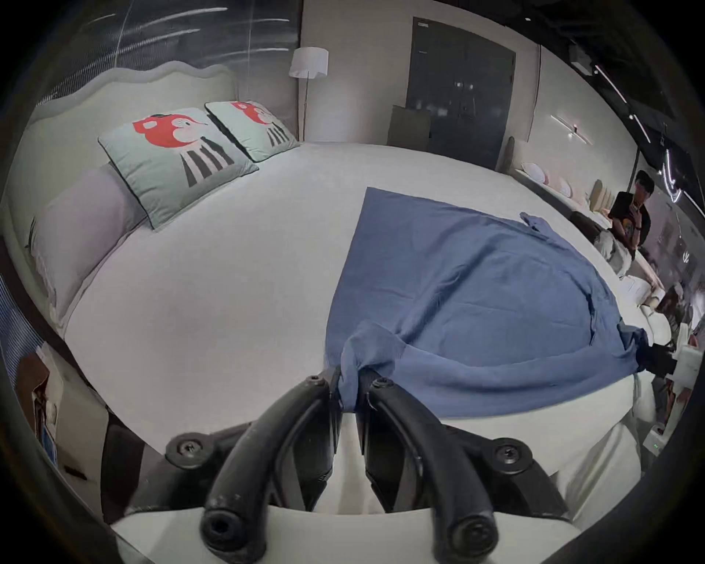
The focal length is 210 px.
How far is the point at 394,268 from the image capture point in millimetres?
260

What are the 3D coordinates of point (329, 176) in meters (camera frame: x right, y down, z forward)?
(-0.064, -0.294, 0.534)

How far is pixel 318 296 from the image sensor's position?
0.224m

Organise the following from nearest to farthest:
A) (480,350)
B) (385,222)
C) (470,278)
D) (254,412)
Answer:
(254,412) < (480,350) < (470,278) < (385,222)

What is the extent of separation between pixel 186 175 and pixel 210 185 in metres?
0.078

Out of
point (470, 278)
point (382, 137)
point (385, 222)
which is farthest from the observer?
point (382, 137)

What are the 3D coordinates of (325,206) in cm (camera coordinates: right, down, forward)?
(-5.3, -14.5, 38.3)

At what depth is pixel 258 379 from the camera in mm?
153

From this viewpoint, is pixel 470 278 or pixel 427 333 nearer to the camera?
pixel 427 333

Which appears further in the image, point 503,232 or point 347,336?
point 503,232

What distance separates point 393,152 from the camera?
932 millimetres

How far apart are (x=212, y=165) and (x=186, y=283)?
1.302 ft

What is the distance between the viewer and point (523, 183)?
1841 millimetres

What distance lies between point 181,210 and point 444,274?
1.814 feet

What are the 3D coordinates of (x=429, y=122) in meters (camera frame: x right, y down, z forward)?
(0.698, -1.451, 1.456)

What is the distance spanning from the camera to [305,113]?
6.675ft

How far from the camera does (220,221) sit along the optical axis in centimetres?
33.8

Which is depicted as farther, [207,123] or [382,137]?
[382,137]

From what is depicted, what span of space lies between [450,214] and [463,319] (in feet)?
0.879

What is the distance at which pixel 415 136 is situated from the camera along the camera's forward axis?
60.93 inches

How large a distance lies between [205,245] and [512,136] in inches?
137.07

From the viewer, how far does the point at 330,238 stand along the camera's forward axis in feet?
1.003

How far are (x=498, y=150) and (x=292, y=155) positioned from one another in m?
2.985
